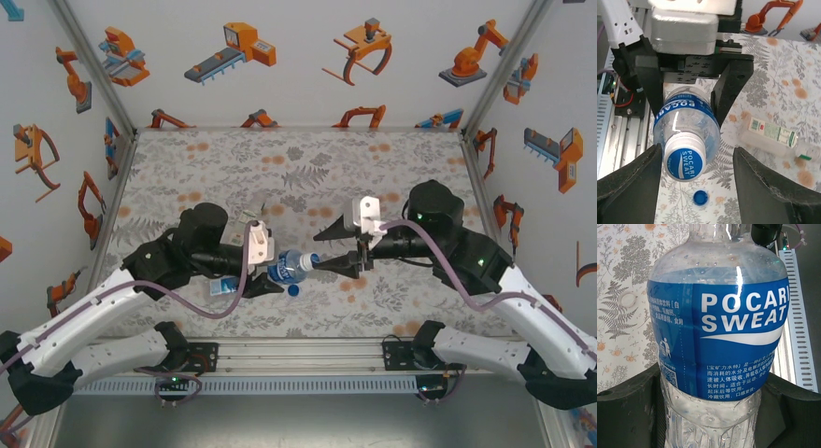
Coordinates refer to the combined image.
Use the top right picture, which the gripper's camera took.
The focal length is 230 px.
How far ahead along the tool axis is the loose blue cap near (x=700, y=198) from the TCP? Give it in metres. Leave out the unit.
0.111
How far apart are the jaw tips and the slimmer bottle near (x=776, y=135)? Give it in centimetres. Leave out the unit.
41.8
